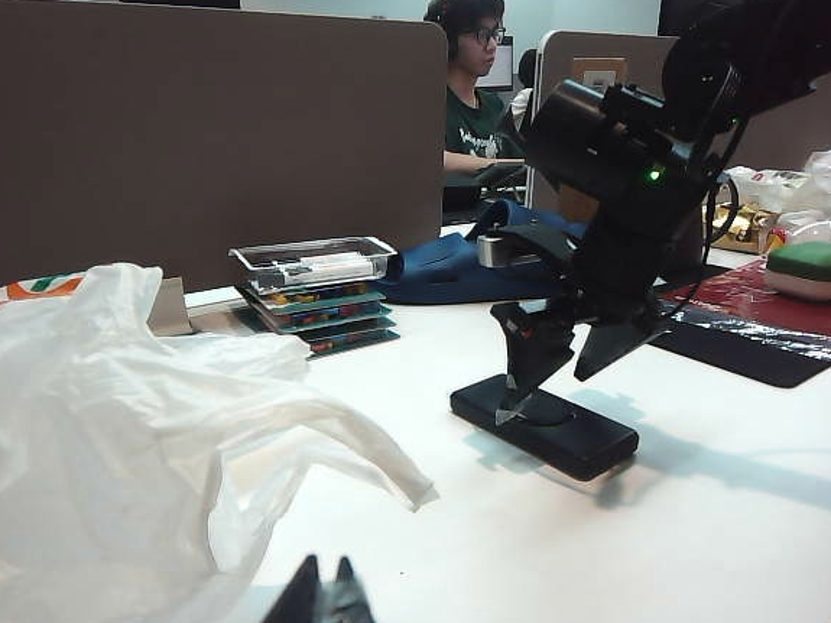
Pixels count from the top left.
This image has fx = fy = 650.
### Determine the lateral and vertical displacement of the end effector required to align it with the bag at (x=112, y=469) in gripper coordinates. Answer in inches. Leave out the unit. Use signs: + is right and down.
[-3.8, 3.6]

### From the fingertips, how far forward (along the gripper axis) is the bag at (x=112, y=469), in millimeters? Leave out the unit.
124

